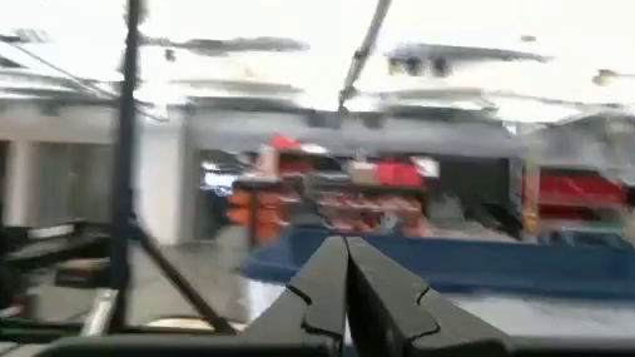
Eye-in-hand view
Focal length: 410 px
1. The point at 162,133 vs the point at 3,308: is the first one nearer the camera? Answer yes or no.
No
2. Let me know whether the point at 357,192 is farther from the camera than 0.99m. Answer yes or no.
Yes
3. Find the distance between the point at 583,143 and the camera.
4.75m
4. What's the distance to the point at 48,174 from the camera position?
4.77m
5. How far away from the viewer does the point at 78,192 sit?
4.78m
